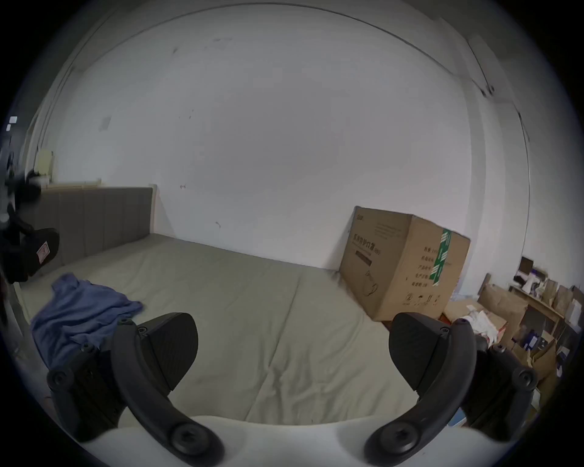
Operator: How far into the scene is the surface at (275, 342), counting from the camera (millimeters)? Answer in a sentence.
Robot: The depth is 454 millimeters.
Operator: What's the camera's distance to the surface at (386, 205) (millimeters)? Tell me briefly.
Robot: Somewhere near 1163 millimeters.
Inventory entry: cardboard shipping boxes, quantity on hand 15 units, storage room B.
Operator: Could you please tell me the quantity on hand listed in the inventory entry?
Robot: The quantity on hand listed is 15 units.
Operator: How much distance separates the camera from the olive-green bedsheet at (252, 300) (millimeters)? Answer in a sentence.
Robot: It's about 651 millimeters away.
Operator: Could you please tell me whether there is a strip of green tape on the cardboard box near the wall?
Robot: Yes, there is a strip of green tape on the box.
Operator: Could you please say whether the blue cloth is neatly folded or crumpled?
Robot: The blue cloth is crumpled.
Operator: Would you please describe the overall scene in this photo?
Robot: The photo shows a room with a plain white wall and a bed covered by a greenish-beige sheet, with a blue cloth lying on the left and a large cardboard box on the right. More boxes and assorted clutter can be seen at the far right. Dark gripper fingers appear in the foreground.
Operator: Say which is nearer to the lens: the surface at (399, 282) or the surface at (396, 169). Answer in a sentence.
Robot: It looks like the surface at (399, 282) is nearer.
